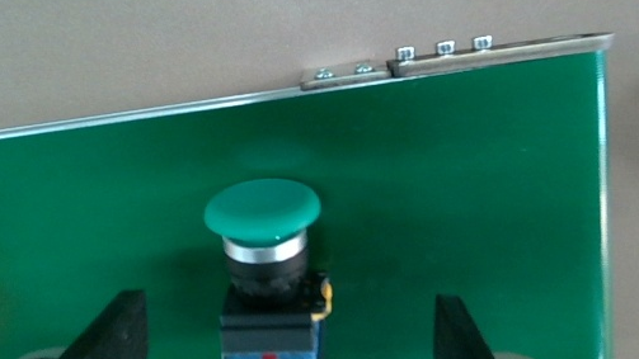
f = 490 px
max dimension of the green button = 4.2 centimetres
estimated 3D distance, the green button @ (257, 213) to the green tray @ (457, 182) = 7.5 centimetres
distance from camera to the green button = 17.5 centimetres
